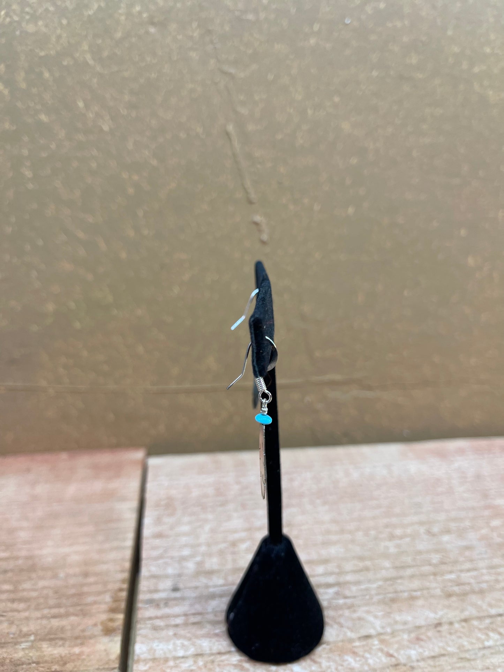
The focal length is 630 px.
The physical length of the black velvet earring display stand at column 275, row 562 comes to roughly 11.8cm.
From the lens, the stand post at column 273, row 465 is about 18.2cm away.
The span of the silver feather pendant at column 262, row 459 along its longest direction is 2.0cm.
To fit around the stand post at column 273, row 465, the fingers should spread 0.4cm.
